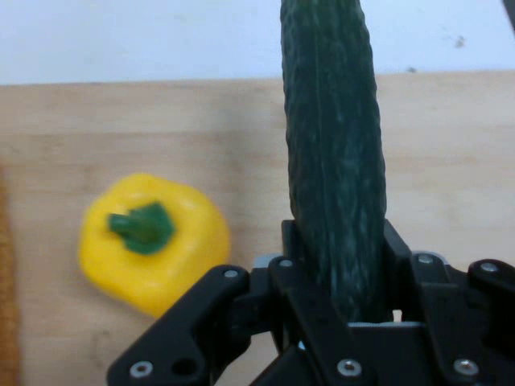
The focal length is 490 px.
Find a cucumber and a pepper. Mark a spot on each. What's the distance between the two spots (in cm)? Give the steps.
Cucumber: pixel (331, 153), depth ≈ 16.4 cm
Pepper: pixel (154, 242), depth ≈ 27.0 cm
Gap across the image ≈ 9.2 cm
Depth gap = 27.0 - 16.4 = 10.6 cm
Straight-line distance = √(gap across the image² + depth gap²) = √(9.2² + 10.6²) = 14.0 cm
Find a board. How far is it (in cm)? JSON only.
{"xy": [451, 185], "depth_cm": 33.2}
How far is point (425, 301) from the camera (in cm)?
11.7
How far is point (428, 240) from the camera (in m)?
0.32
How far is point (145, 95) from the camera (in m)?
0.38
